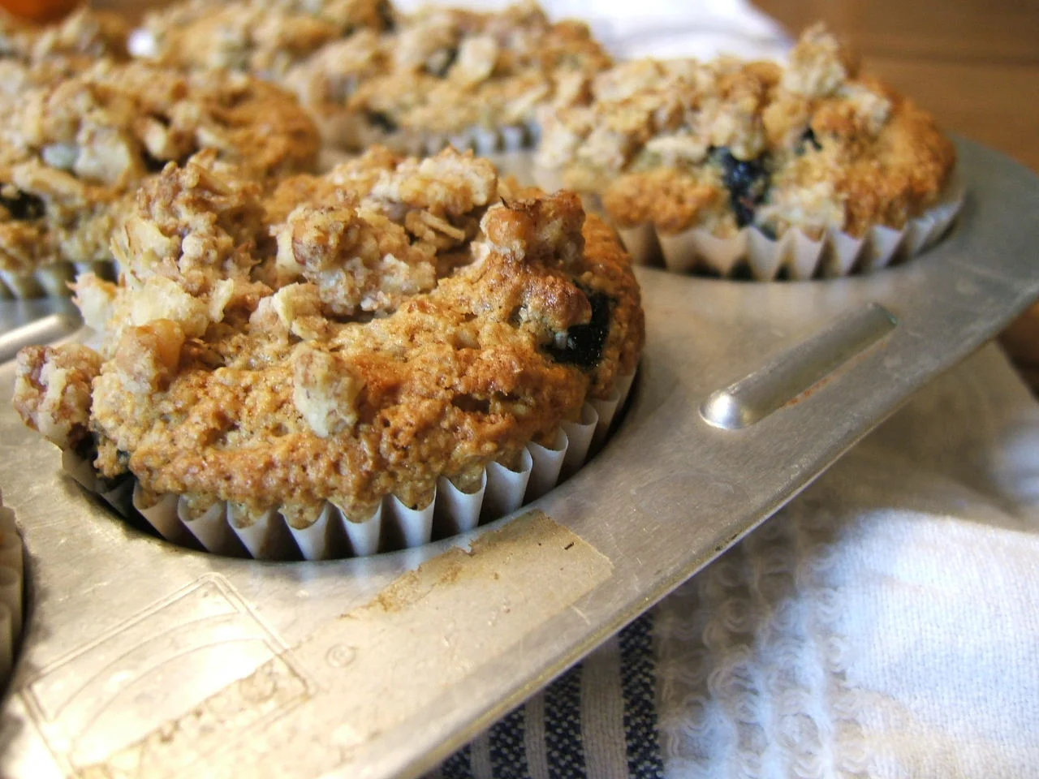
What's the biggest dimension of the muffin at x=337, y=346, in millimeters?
about 75 mm
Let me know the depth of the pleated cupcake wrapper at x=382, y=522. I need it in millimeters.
about 153 mm
